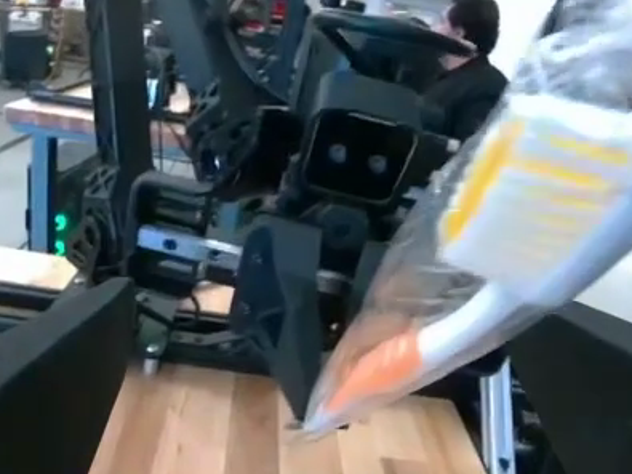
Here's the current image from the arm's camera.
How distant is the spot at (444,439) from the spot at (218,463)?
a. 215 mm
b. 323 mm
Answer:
a. 215 mm
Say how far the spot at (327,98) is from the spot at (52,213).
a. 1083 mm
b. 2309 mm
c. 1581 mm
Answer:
c. 1581 mm
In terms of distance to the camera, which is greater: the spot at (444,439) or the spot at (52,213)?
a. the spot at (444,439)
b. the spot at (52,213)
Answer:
b. the spot at (52,213)
